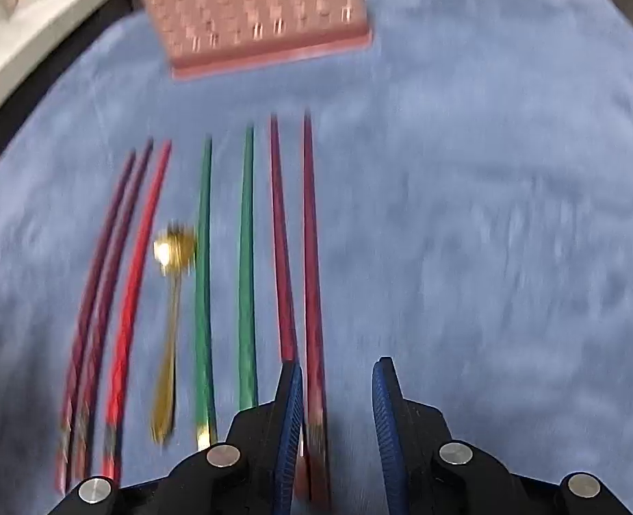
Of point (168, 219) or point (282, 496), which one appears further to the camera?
point (168, 219)

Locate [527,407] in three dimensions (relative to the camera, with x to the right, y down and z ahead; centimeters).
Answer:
(9.0, 6.4, 15.8)

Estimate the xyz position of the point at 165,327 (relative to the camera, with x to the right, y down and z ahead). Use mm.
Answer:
(-80, 36, 214)

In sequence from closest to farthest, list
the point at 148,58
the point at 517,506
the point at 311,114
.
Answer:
the point at 517,506, the point at 311,114, the point at 148,58

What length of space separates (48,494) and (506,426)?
23.4 centimetres

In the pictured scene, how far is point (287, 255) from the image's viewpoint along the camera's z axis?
22.4 centimetres

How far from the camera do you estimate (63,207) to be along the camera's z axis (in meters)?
0.291

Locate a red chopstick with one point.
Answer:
(138,276)

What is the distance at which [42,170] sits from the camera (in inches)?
13.00

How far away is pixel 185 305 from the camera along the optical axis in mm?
219

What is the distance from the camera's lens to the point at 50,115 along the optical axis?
1.283ft

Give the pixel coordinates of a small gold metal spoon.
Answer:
[172,303]

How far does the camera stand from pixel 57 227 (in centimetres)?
27.9

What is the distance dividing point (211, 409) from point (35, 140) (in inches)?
14.55

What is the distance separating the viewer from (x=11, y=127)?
1.492ft

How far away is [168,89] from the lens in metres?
0.353

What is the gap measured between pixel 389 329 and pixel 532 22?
345 mm

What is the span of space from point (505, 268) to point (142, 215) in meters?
0.221

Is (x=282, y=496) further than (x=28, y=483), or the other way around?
(x=28, y=483)
